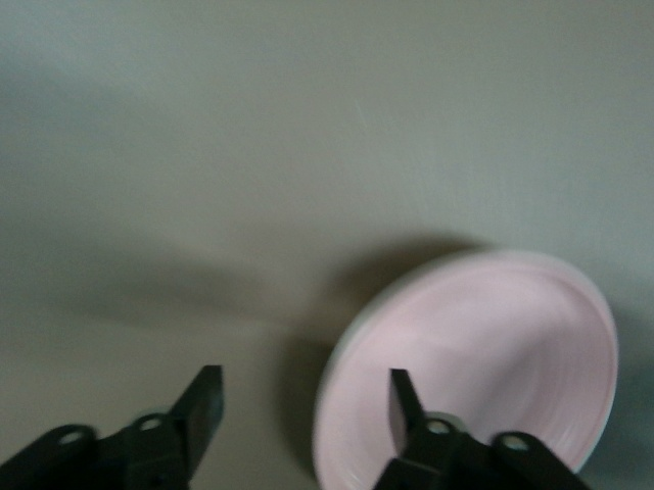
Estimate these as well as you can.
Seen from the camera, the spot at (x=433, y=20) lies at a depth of 0.204 m.
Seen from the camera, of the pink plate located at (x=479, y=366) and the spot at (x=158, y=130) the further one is the pink plate located at (x=479, y=366).
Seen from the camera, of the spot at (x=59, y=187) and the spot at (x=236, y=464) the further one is the spot at (x=236, y=464).
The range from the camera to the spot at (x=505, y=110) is 0.222 m.
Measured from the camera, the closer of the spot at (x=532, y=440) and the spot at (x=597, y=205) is the spot at (x=532, y=440).
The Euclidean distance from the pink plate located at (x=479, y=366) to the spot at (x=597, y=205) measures 0.125 m.
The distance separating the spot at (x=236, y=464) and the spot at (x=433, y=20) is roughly 0.277 m.
